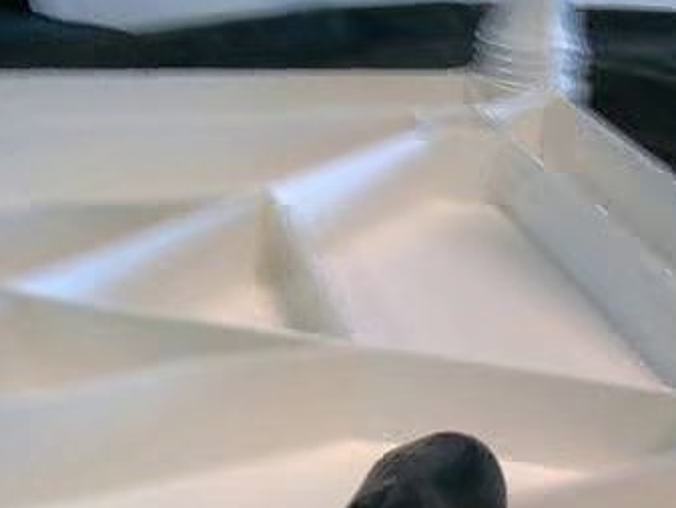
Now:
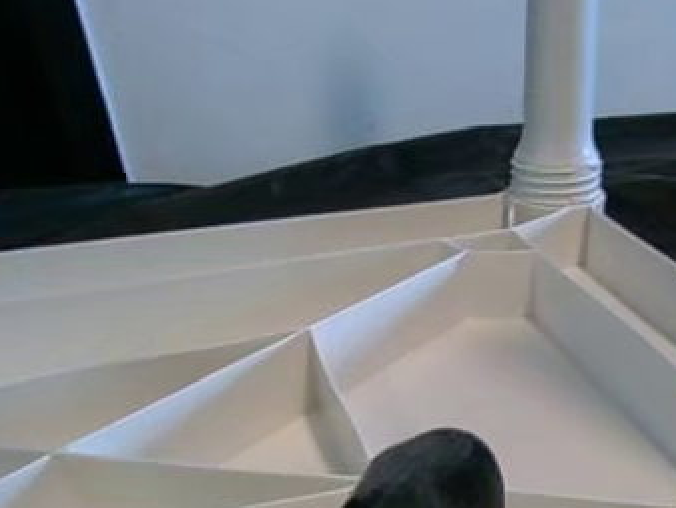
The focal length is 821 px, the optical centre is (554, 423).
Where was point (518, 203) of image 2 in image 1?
[485, 82]
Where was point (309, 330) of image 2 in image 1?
[270, 192]
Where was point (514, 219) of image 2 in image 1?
[482, 99]
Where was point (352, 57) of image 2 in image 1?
out of view
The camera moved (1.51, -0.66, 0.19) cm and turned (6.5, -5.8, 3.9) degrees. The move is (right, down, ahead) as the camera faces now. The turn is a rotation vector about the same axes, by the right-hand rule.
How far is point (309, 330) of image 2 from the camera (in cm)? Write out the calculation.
Match in image 1: (270, 192)
Lens distortion: small
With the camera's turn undone = (270, 192) rotated by (-6.5, 5.8, -3.9) degrees = (355, 311)
Parallax in x = 355 - 309 = 46 px
Pixels from centre = 355 - 554 = -199 px
Depth = (focal length * move right - pixels from centre * move ahead) / parallax = (821 * 1.51 - (-199) * 0.19) / 46 = (1239.71 - (-37.81)) / 46 = 1277.52 / 46 = 27.8 cm
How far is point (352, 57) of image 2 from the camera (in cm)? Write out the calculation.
Match in image 1: out of view, so can't triangulate
Estimated depth ~ 61.5 cm
